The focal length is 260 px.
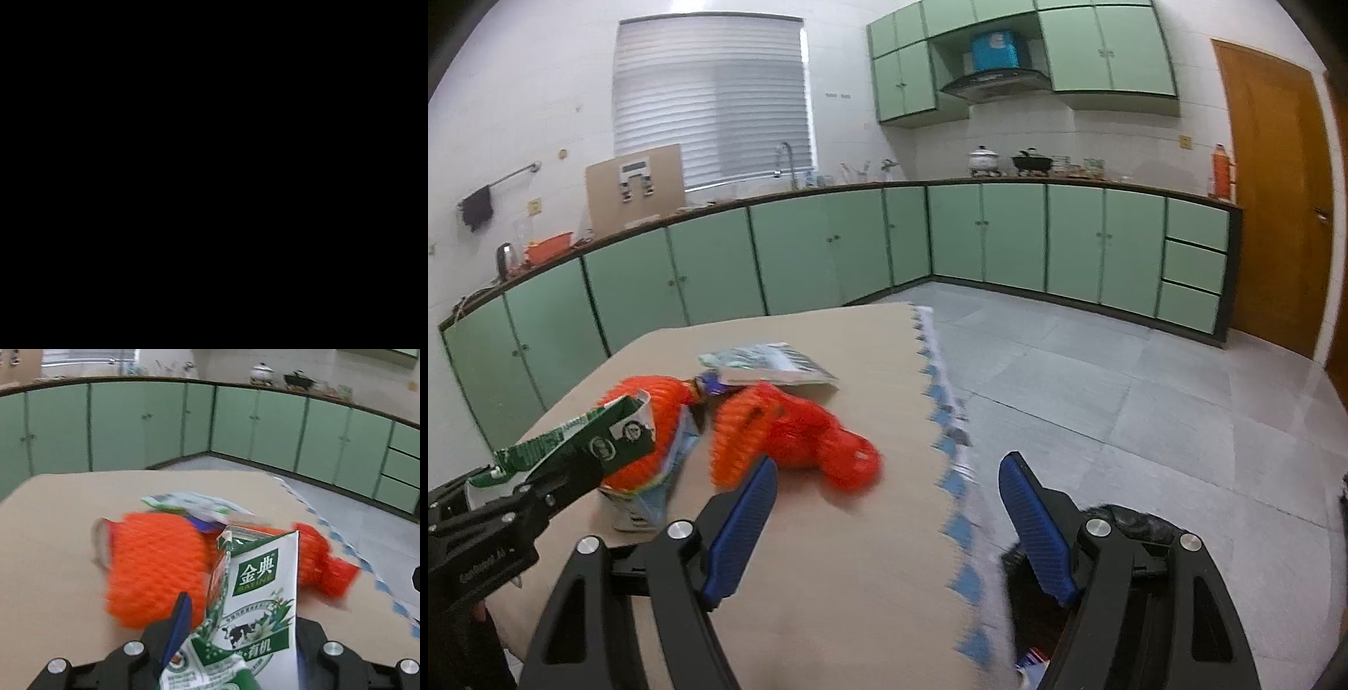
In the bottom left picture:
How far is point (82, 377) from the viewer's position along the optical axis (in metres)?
1.36

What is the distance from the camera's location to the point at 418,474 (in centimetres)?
156.7

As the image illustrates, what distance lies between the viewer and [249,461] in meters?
2.48

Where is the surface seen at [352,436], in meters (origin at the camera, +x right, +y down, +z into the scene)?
(1.125, -0.689, 1.822)

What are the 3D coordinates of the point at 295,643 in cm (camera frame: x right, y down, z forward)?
(2.7, 4.0, 7.5)

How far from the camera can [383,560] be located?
1.19m

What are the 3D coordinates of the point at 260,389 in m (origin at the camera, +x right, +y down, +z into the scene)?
(0.433, -1.182, 2.152)

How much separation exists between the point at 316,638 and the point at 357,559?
0.860ft

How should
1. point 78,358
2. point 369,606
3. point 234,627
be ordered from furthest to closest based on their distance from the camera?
point 78,358
point 369,606
point 234,627

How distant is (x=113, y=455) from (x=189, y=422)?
84.4 centimetres

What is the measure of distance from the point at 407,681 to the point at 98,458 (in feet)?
6.21

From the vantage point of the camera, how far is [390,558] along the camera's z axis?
3.992 ft

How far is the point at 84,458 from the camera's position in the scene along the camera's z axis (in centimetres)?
158.6

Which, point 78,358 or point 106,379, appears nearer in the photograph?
point 106,379

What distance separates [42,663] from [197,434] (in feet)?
8.20

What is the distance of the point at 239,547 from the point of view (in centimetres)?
12.1

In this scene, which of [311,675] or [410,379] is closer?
[311,675]

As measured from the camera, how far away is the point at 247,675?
6.3 centimetres

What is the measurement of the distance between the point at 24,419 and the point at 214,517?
58.86 inches

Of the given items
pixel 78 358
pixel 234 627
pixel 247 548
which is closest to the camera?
pixel 234 627

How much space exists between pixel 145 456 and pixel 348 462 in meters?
1.65

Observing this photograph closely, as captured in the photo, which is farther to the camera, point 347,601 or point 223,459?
point 223,459

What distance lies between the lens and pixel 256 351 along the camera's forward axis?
2.52 meters
